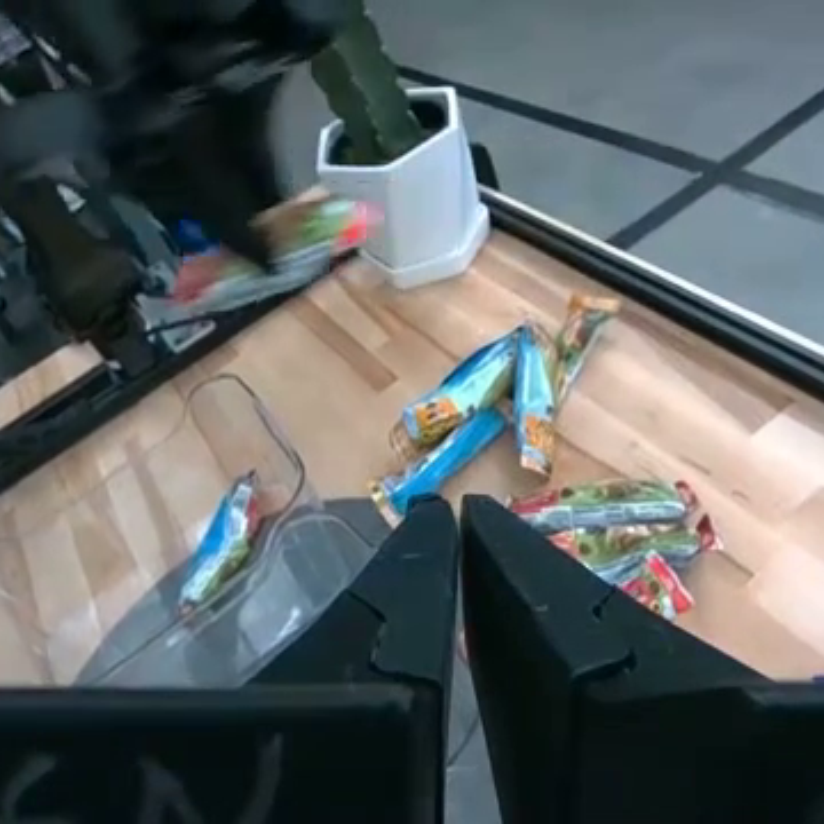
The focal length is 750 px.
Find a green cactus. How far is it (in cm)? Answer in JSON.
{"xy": [353, 72], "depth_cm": 60.2}
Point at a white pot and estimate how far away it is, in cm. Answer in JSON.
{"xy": [426, 241], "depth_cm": 68.6}
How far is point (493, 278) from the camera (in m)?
0.696
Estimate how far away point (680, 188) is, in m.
2.066
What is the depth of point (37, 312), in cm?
274.5
